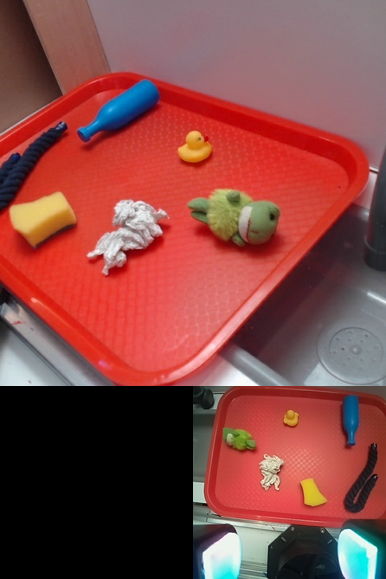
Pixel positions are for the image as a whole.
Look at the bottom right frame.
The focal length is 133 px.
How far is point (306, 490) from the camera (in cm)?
25.8
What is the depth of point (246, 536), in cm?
28.2
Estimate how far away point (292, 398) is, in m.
0.30
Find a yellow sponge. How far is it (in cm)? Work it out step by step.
Location: (312, 493)
Edge pixels: (309, 478), (316, 505)
Span in the image = √((316 − 309)² + (505 − 478)²) = 28 px
Physical span ≈ 5.5 cm
Distance from the camera = focal length × physical span / span in the image = 133 × 5.5 / 28 = 26.1 cm
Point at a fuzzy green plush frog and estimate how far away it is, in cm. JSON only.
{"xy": [239, 439], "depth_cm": 26.1}
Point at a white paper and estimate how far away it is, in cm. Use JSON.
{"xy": [270, 471], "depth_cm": 26.7}
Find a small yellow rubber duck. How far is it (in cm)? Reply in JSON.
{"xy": [291, 418], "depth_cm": 27.8}
